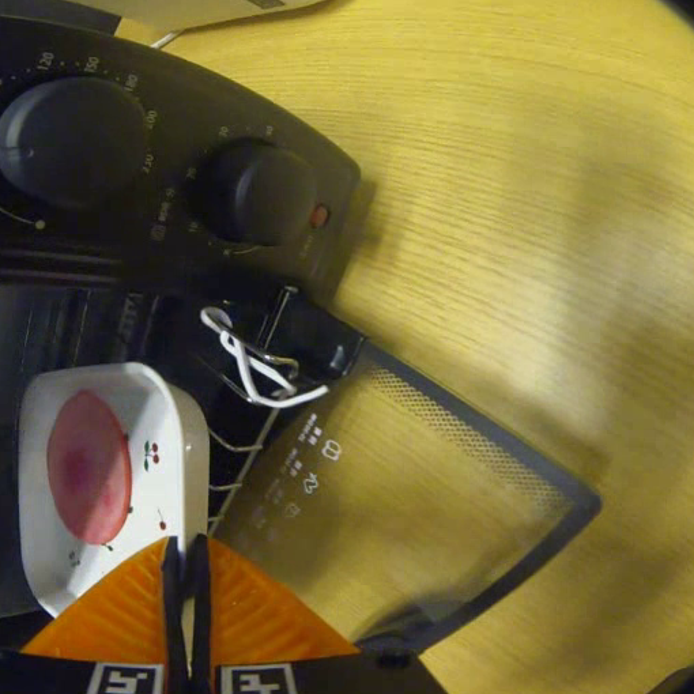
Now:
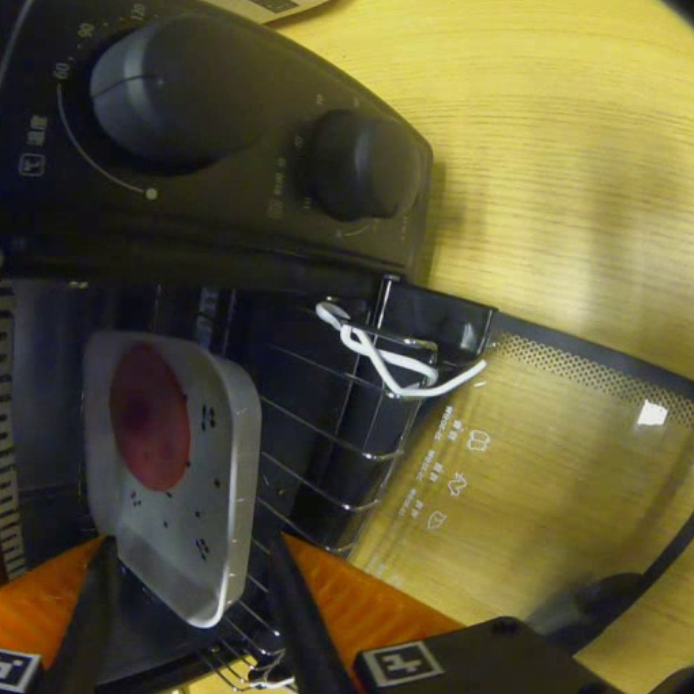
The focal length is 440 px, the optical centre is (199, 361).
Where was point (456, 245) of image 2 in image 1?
[368, 264]
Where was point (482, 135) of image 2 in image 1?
[418, 165]
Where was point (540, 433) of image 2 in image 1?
[390, 457]
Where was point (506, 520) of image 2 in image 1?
[347, 524]
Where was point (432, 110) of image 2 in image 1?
[379, 131]
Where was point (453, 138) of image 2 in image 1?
[389, 162]
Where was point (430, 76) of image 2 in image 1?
[390, 96]
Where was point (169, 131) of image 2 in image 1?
[39, 189]
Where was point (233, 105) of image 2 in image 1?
[102, 161]
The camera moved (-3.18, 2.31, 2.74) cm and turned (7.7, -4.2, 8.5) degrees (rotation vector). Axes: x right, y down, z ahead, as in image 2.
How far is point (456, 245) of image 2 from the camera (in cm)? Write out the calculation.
In image 1: (368, 264)
Lens distortion: too large to triangulate
Estimated depth ≈ 16.3 cm
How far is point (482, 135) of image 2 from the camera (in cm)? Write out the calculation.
In image 1: (418, 165)
Lens distortion: too large to triangulate
Estimated depth ≈ 14.0 cm
